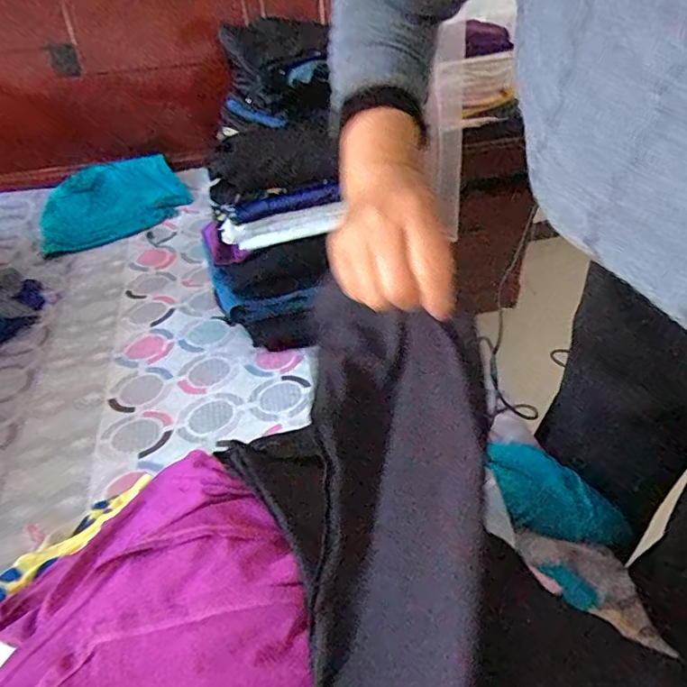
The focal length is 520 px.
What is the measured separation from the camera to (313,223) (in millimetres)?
844

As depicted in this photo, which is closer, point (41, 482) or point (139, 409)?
point (41, 482)

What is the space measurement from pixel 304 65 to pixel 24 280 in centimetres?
74.0

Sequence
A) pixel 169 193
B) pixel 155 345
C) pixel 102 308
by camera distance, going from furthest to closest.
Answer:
1. pixel 169 193
2. pixel 102 308
3. pixel 155 345

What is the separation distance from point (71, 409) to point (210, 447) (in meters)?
0.251

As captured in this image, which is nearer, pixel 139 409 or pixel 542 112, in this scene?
pixel 542 112

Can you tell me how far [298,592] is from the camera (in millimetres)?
448

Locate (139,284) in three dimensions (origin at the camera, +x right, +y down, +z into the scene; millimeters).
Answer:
(-420, -121, 1072)

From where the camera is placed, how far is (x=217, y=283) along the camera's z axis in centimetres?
83.3

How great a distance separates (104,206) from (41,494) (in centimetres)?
79.1

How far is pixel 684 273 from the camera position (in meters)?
0.211

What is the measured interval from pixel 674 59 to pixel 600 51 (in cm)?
2.9

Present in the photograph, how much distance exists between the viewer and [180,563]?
1.564 feet

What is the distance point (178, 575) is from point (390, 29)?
479 millimetres

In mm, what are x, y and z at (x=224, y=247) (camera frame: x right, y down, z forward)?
(-192, -156, 845)

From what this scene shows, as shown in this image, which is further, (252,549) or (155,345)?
(155,345)

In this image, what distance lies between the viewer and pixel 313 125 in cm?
89.2

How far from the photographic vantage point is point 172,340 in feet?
3.055

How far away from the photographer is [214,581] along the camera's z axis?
46.1 centimetres

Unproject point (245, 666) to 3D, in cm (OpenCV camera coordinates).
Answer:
(-7.6, 25.3, 40.7)

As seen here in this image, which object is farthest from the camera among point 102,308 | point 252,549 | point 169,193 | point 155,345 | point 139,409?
point 169,193

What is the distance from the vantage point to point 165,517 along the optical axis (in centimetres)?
52.8

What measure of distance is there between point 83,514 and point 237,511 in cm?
27.8
